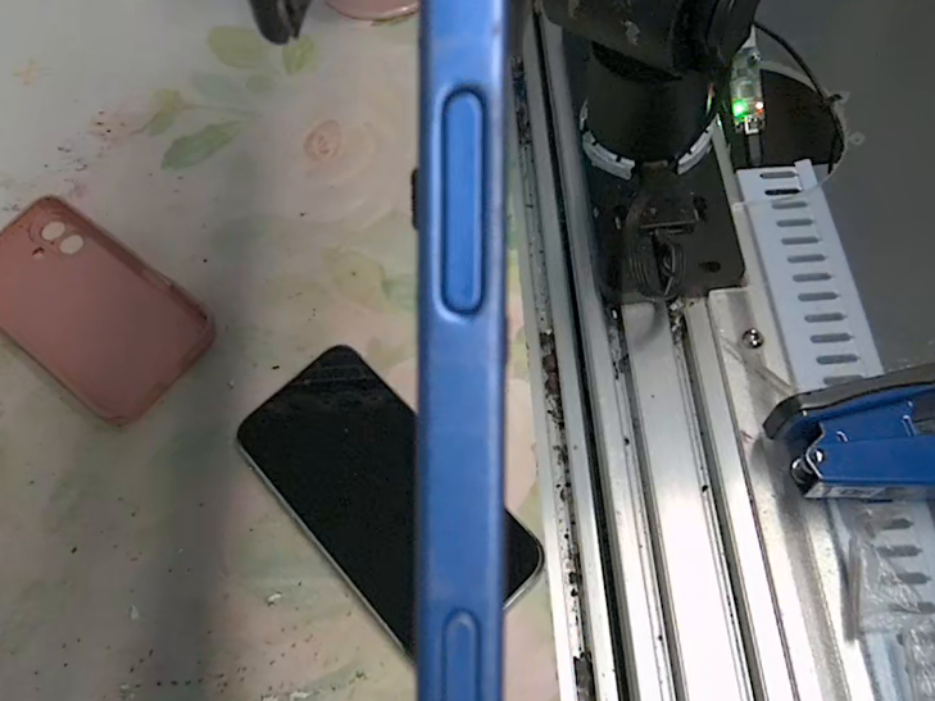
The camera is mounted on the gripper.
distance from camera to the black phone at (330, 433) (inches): 16.0
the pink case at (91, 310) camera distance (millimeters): 469
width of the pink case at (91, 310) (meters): 0.074
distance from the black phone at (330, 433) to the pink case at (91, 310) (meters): 0.161
